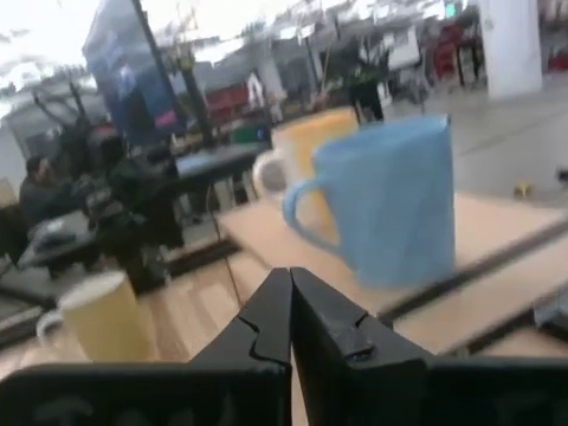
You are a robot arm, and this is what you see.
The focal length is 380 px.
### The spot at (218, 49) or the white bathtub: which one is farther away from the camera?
no white bathtub in view

### Depth reading at the blue mug (centimetres)?
23.1

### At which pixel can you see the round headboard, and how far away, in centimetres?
round headboard not visible

### So how much further back is the spot at (217, 243) than the spot at (307, 285), then (centimetres)?
74.8

